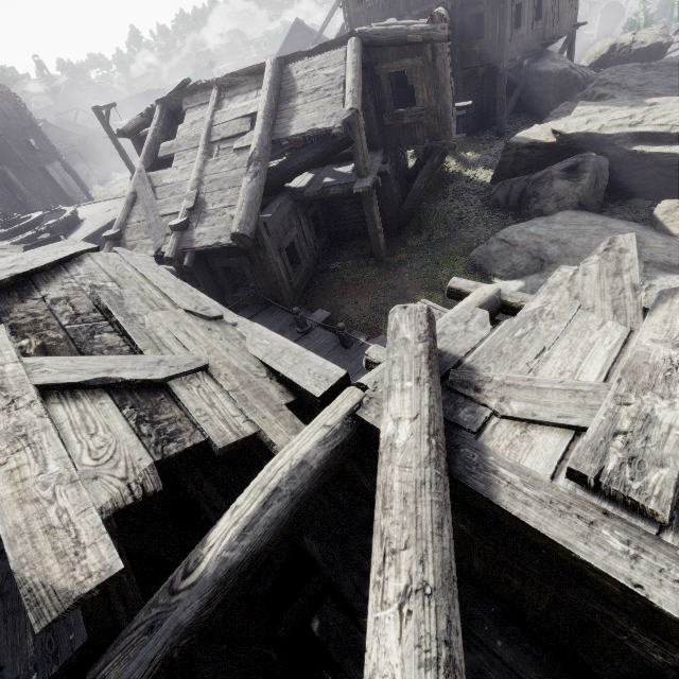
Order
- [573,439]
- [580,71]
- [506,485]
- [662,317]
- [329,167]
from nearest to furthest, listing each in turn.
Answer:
[506,485] < [573,439] < [662,317] < [329,167] < [580,71]

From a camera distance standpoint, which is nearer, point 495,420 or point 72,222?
point 495,420

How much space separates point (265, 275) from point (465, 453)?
8372 millimetres

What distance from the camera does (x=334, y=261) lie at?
12.1 metres

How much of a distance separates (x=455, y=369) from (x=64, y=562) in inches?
111

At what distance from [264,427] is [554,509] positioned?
2122 millimetres

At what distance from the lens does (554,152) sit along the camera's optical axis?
11.5 metres

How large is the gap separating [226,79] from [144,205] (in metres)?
4.75

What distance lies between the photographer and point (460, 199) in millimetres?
13477

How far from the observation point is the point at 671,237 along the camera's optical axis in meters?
8.48

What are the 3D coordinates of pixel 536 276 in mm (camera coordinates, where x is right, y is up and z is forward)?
(4823, 1547, 8320)

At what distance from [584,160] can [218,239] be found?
10697 mm

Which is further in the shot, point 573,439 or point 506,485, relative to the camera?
point 573,439

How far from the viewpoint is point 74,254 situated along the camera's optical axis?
462 cm

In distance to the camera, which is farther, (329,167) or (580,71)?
(580,71)

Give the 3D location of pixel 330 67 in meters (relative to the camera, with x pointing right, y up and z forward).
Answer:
(-0.25, 7.50, 9.36)

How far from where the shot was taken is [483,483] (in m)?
2.16

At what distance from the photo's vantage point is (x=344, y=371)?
3.17 meters

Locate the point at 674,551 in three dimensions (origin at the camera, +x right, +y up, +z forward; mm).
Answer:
(1715, -1084, 1739)

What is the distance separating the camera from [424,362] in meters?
2.52

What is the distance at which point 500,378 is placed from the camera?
9.08ft

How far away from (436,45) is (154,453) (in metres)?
11.6

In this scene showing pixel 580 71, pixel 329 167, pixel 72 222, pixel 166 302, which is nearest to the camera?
pixel 166 302
